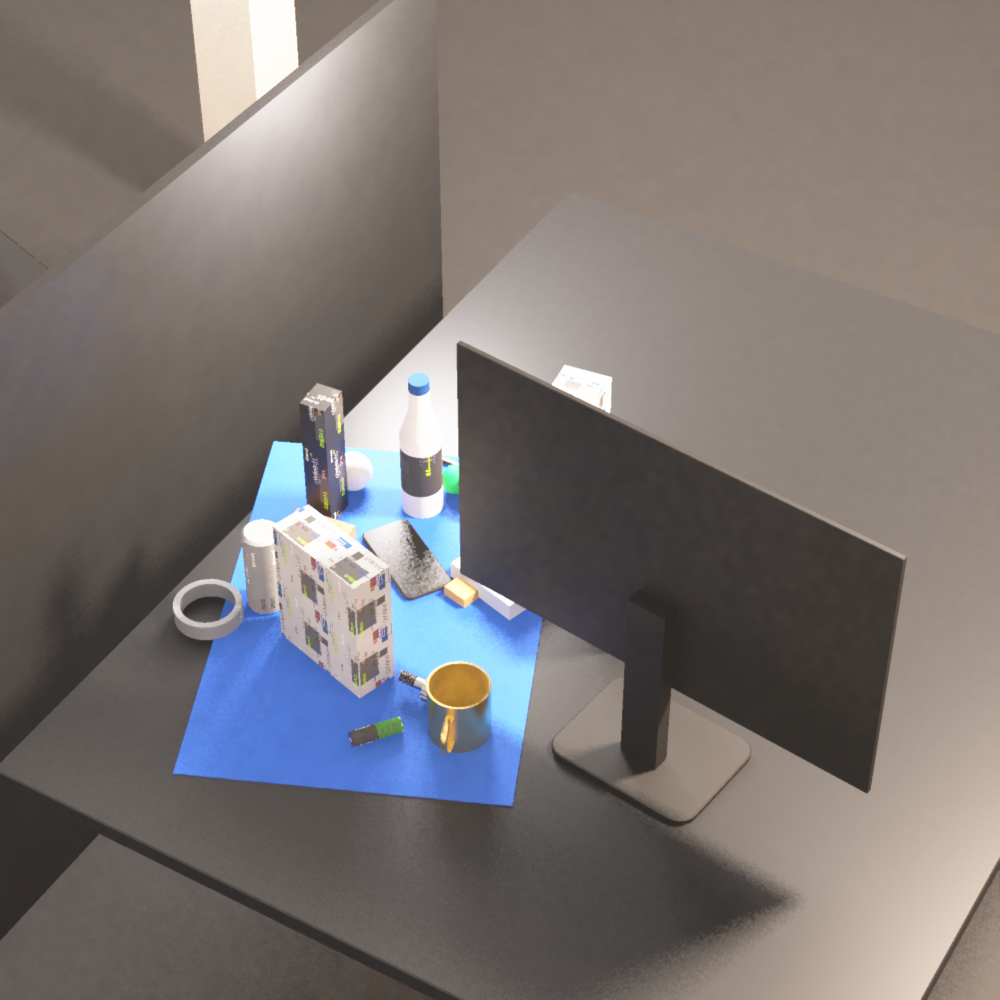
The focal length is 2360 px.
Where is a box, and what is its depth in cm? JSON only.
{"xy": [334, 600], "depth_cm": 303.2}
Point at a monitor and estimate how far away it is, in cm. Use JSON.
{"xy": [673, 592], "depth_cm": 283.1}
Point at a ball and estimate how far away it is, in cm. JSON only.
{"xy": [357, 471], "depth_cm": 338.0}
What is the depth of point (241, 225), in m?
3.614
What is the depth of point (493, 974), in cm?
278.3
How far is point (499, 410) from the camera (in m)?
2.853
